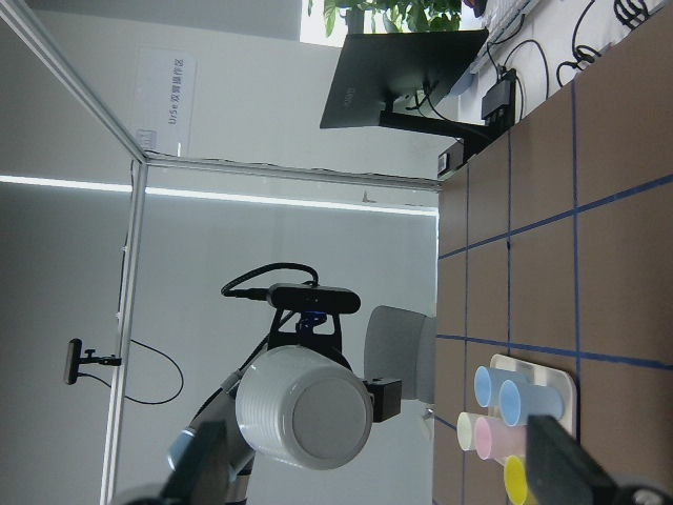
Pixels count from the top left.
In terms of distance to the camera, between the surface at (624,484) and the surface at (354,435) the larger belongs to the surface at (624,484).
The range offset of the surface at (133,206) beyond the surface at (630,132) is 0.765 metres.
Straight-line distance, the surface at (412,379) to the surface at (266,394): 1.915 metres.
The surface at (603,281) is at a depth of 0.746 metres.
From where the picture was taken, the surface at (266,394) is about 0.350 metres away.
